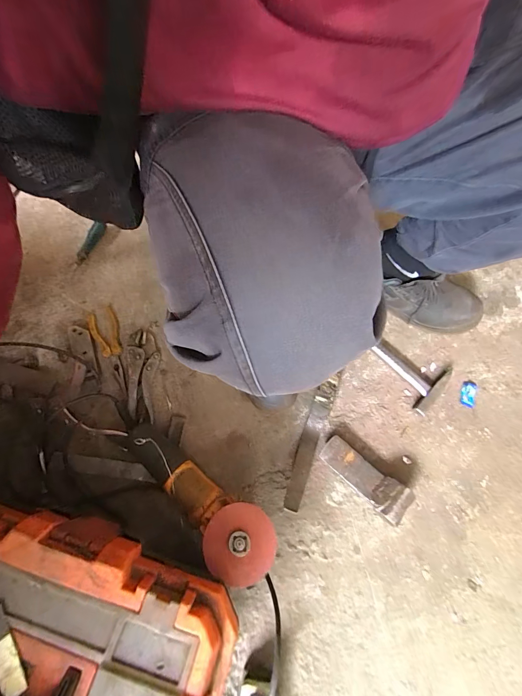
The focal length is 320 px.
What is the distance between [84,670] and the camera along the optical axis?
0.991ft

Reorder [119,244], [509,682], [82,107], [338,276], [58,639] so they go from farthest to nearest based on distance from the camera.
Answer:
[119,244], [509,682], [58,639], [82,107], [338,276]

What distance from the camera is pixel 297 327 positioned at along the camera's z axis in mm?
165

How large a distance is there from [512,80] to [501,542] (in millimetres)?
635

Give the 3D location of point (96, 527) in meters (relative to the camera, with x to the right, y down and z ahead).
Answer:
(-0.195, 0.213, 0.384)

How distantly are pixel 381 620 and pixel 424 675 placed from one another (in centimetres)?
8.3

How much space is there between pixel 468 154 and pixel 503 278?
0.530 metres

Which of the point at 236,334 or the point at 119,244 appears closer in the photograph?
the point at 236,334

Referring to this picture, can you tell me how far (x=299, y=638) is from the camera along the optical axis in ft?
1.552

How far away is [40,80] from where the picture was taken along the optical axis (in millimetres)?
206

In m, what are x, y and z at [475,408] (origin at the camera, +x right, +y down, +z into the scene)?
(0.409, 0.116, 0.619)

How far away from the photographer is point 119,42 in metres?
0.177

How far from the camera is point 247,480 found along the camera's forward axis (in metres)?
0.562

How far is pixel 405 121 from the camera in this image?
272 mm

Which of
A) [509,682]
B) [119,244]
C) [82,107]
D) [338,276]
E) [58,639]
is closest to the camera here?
[338,276]

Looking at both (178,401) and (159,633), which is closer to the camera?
(159,633)

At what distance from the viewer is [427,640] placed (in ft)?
1.561

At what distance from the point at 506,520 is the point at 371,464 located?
237mm

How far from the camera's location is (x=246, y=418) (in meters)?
0.600

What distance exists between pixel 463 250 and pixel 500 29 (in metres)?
0.229

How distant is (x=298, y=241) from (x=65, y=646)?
16.58 inches

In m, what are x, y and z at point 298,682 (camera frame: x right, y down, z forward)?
(0.053, 0.470, 0.456)

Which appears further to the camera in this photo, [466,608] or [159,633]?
[466,608]
